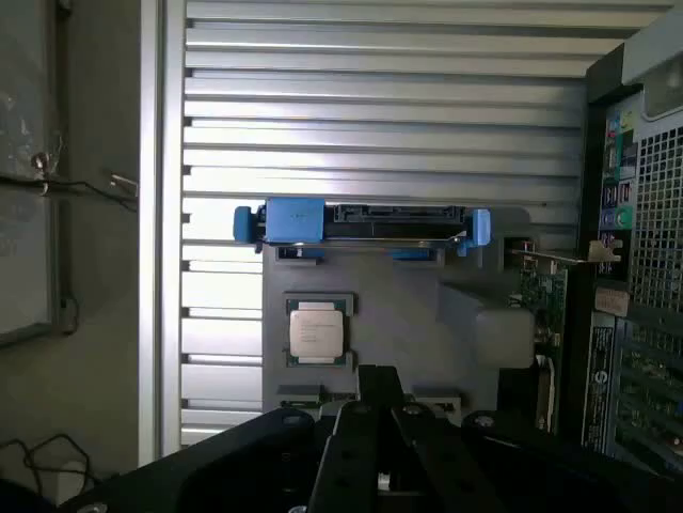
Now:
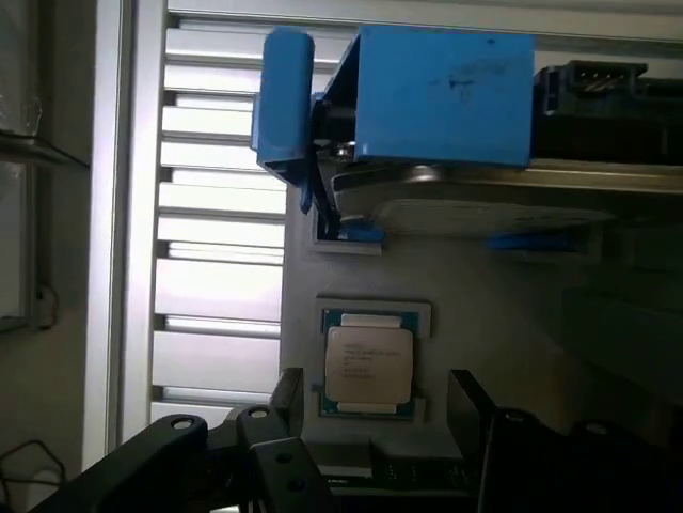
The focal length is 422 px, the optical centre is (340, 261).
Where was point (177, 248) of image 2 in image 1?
[195, 264]
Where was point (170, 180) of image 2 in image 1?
[189, 221]
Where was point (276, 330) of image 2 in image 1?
[260, 315]
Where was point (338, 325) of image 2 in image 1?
[297, 309]
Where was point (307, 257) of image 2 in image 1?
[276, 268]
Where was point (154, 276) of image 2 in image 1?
[180, 283]
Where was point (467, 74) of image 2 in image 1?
[301, 213]
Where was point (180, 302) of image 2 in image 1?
[199, 299]
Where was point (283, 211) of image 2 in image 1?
hidden
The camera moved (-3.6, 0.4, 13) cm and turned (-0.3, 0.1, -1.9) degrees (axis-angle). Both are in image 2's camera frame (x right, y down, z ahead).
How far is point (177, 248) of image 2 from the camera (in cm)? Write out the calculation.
Match in image 1: (195, 264)
Lens distortion: small
Without the rotation = (195, 264) rotated by (0.3, -0.1, 1.9) degrees = (194, 257)
Parallax in x = 194 − 177 = 17 px
Pixels from centre = 194 − 340 = -146 px
Depth = (focal length × move right − pixels from centre × move ahead) / parallax = (422 × (-3.6) − (-146) × 13) / 17 = (-1519.2 − (-1898)) / 17 = 378.8 / 17 = 22.3 cm
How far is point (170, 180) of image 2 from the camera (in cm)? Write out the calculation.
Match in image 1: (189, 221)
Lens distortion: small
Without the rotation = (189, 221) rotated by (0.3, -0.1, 1.9) degrees = (190, 214)
Parallax in y = 214 − 180 = 34 px
Pixels from centre = 214 − 261 = -47 px
Depth = (focal length × move down − pixels from centre × move ahead) / parallax = (422 × 0.4 − (-47) × 13) / 34 = (168.8 − (-611)) / 34 = 779.8 / 34 = 22.9 cm
